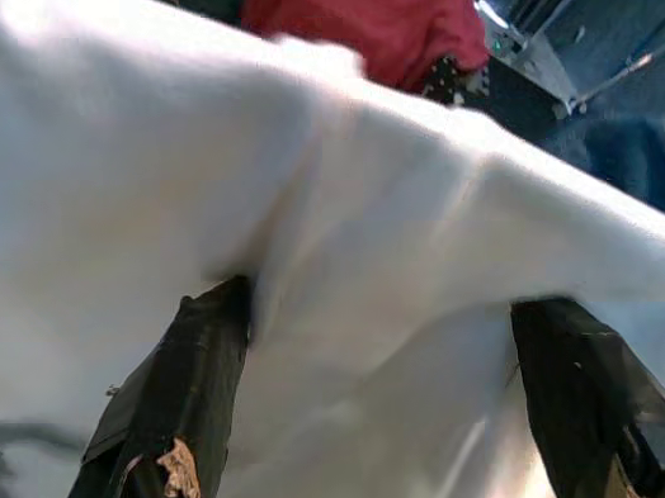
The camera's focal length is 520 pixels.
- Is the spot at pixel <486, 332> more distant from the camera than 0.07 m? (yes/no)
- Yes
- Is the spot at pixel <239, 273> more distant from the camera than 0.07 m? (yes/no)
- Yes
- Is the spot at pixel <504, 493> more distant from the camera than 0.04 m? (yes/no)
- Yes
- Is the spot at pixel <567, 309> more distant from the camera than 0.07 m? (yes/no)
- Yes
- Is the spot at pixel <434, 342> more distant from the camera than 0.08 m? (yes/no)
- Yes
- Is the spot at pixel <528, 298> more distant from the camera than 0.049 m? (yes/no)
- Yes
